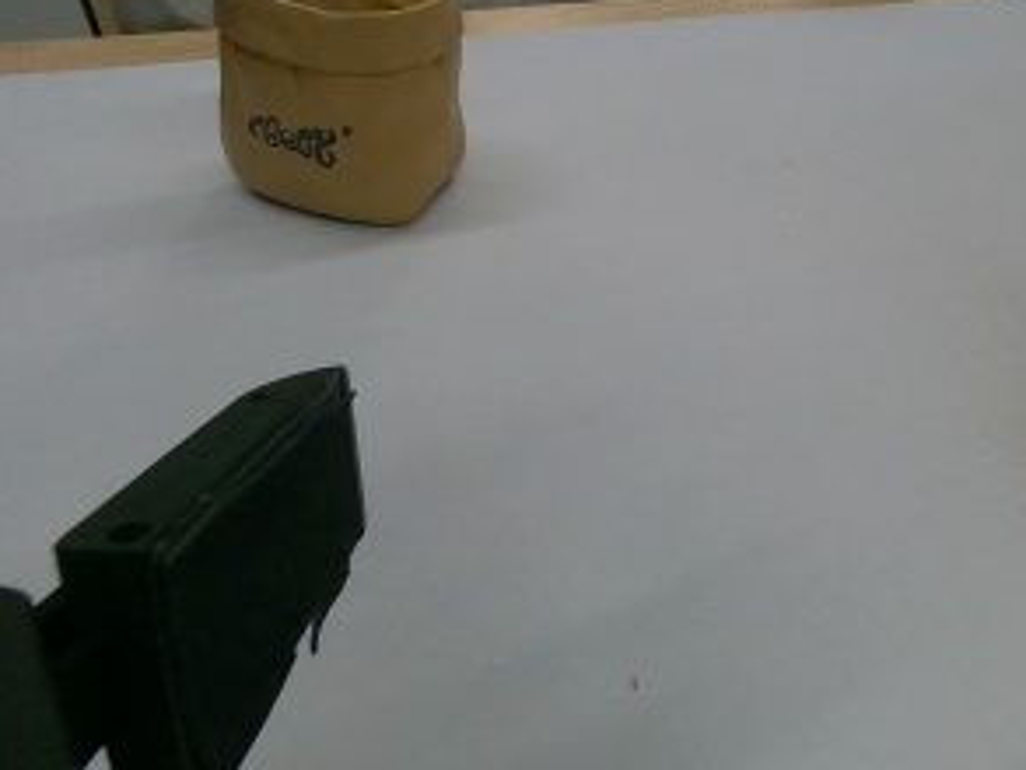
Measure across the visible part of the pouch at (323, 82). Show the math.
Actual span ≈ 7.6 cm
Opposite edges: (222, 82), (456, 82)
Span in the image = 456 - 222 = 234 px
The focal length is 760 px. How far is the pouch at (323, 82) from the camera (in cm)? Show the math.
Depth = focal length · actual span / span in the image = 760 · 7.6 / 234 = 24.7 cm
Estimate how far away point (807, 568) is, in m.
0.190
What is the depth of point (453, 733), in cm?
15.4
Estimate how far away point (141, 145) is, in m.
0.305
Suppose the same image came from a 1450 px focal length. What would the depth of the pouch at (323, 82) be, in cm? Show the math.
Depth = focal length · actual span / span in the image = 1450 · 7.6 / 234 = 47.1 cm
